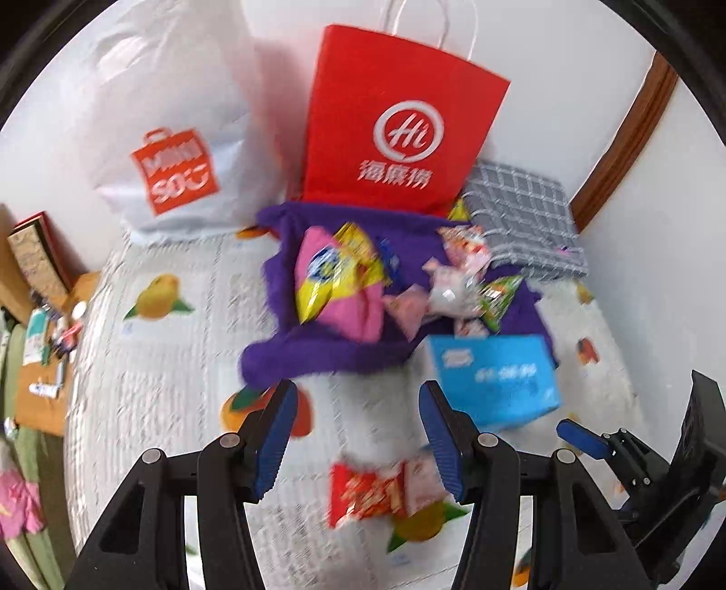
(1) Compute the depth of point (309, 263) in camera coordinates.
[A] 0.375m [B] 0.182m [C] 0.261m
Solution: C
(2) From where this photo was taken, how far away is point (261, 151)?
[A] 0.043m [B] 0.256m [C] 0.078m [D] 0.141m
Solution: B
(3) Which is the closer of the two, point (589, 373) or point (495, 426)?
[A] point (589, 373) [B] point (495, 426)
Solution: B
